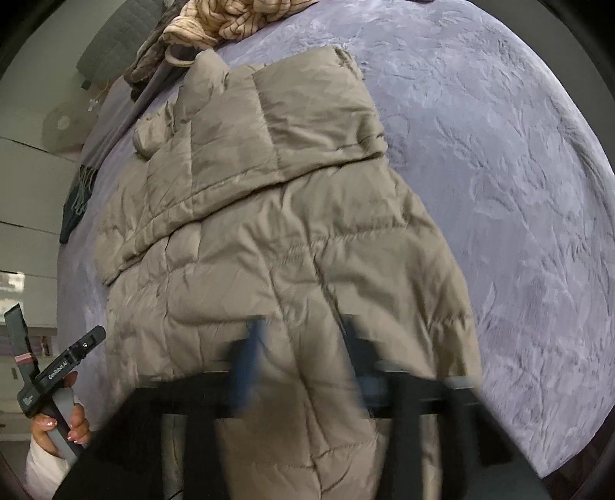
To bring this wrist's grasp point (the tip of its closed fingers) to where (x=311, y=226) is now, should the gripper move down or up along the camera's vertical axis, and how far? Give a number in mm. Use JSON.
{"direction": "up", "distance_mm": 60}

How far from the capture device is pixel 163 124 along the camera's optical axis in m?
0.283

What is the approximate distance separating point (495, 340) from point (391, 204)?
0.129 meters

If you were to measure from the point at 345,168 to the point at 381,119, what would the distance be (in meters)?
0.073

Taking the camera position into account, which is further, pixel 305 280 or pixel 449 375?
pixel 305 280

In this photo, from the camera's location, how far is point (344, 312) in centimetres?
15.1

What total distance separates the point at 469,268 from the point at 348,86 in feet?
0.597

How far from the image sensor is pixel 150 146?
29.4 cm

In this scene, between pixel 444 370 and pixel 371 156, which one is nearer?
pixel 444 370

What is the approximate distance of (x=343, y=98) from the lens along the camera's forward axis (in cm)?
16.4

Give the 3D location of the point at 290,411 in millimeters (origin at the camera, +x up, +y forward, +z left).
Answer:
(-111, 146, 8)

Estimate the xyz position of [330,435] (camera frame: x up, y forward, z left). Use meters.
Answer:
(-0.125, 0.132, -0.021)

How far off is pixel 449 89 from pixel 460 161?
0.295ft

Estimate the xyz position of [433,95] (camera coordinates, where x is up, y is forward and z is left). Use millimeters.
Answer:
(158, 156, -126)

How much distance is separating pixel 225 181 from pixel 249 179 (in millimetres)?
26

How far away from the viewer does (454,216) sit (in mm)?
147

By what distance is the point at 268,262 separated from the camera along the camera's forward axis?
178 mm

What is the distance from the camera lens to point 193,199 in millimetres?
210

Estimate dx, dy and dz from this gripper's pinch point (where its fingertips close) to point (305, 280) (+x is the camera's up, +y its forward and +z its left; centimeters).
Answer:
(2.2, 3.6, -0.1)

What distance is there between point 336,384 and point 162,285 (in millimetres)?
205

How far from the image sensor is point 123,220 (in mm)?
313

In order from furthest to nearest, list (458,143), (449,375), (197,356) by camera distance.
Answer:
(197,356)
(458,143)
(449,375)

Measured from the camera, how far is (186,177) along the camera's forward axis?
0.732 ft

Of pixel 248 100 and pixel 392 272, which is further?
pixel 248 100

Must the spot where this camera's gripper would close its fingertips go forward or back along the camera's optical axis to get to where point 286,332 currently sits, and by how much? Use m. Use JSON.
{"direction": "forward", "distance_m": 0.034}

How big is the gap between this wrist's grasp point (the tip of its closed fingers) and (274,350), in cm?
5.0

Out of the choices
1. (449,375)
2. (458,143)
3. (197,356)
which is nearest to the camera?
(449,375)
